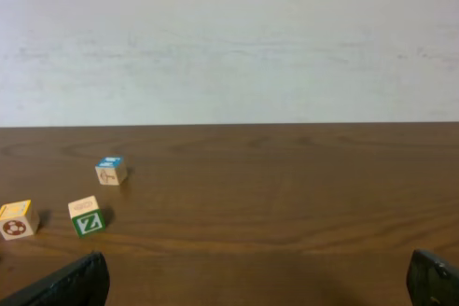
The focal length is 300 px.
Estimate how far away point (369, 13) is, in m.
0.51
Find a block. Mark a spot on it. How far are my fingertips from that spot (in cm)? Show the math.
Where the fingertips would meet: at (251, 277), depth ≈ 9.5 cm
Block: at (17, 218), depth ≈ 33.5 cm
Forward = object depth - fingertip depth = 33.5 - 9.5 = 24.0 cm
Right of the fingertips ≈ -26.2 cm
Down from the fingertips ≈ 2.3 cm
Straight-line distance = sqrt(forward^2 + right^2 + down^2) = sqrt(24.0^2 + (-26.2)^2 + 2.3^2) = 35.6 cm
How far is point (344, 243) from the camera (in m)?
0.33
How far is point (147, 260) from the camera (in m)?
0.32
